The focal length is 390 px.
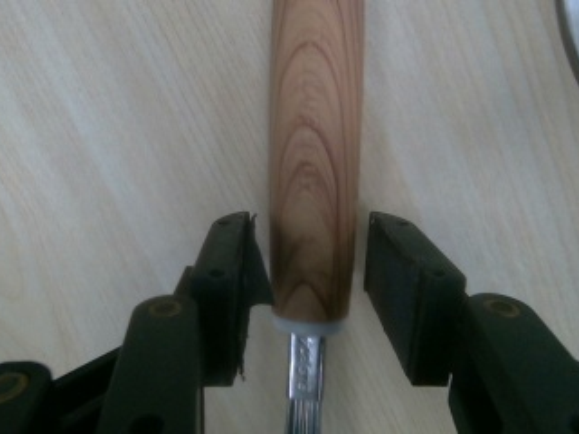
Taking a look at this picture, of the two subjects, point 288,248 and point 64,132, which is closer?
point 288,248

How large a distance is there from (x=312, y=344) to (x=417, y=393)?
54 mm

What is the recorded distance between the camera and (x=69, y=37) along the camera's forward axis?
0.354 feet

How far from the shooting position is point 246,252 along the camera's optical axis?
0.285 ft

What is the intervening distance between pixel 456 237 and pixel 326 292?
48mm

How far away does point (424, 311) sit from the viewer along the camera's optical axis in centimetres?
7.0

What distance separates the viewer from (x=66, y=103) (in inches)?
4.39

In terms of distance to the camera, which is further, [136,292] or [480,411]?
[136,292]

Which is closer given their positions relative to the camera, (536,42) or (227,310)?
(227,310)

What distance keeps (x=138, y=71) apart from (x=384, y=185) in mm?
77

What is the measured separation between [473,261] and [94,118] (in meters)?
0.118

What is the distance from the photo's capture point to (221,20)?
4.18 inches

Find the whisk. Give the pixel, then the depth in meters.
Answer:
(315, 163), 0.099 meters

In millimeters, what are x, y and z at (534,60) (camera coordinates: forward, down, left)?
(106, -41, -64)

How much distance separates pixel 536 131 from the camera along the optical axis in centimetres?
10.9

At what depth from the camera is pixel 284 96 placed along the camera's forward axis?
0.099 meters

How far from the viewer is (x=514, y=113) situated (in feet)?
0.355

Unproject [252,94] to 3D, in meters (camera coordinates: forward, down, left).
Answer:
(0.110, -0.034, 0.010)
